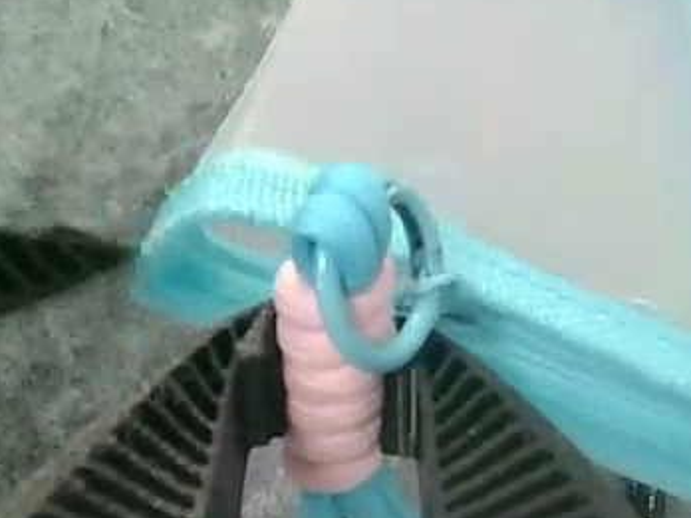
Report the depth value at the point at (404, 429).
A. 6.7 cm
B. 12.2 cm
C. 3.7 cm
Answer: B
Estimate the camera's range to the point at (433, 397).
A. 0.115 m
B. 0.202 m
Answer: A
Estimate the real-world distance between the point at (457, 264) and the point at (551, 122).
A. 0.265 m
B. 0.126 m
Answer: B
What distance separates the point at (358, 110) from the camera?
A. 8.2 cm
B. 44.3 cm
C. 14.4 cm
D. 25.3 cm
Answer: D
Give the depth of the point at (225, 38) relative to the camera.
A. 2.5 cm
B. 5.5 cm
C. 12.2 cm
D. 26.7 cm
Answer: D
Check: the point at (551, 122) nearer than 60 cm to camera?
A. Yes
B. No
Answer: A
